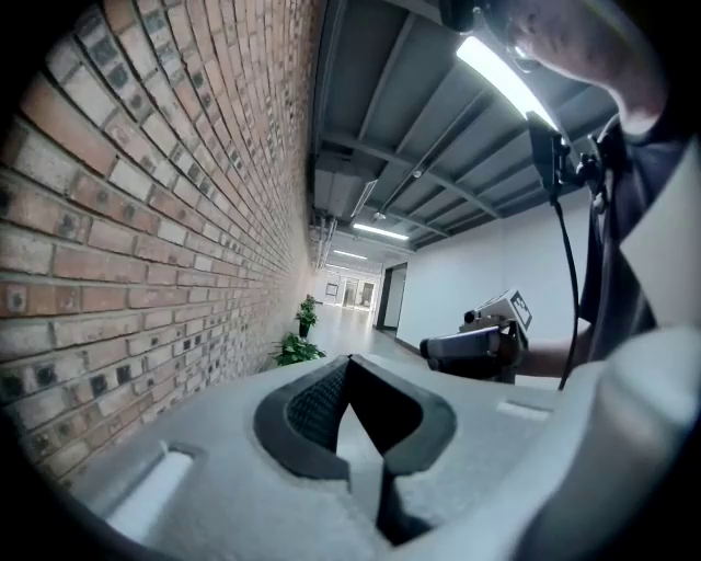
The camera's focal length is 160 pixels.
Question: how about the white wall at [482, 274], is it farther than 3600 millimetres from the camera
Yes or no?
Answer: No.

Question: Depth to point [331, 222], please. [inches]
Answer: Depth: 119.3 inches.

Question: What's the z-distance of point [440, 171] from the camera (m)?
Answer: Its depth is about 1.825 metres.

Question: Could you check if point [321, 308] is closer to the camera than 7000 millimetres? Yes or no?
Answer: Yes.

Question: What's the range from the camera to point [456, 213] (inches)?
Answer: Close to 104.1 inches.

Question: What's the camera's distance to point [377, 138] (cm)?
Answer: Somewhere near 160.3 centimetres.

